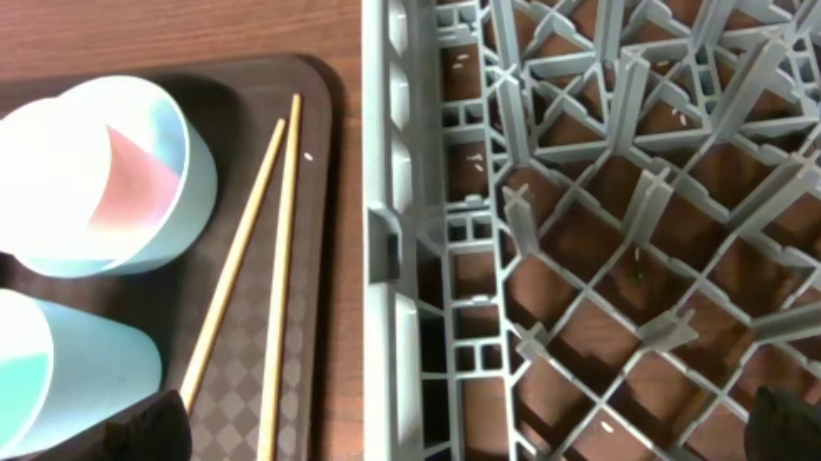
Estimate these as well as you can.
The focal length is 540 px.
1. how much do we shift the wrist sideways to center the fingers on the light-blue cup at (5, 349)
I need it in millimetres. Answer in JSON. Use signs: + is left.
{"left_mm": 237}
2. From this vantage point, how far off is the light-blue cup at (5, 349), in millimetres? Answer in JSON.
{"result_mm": 272}
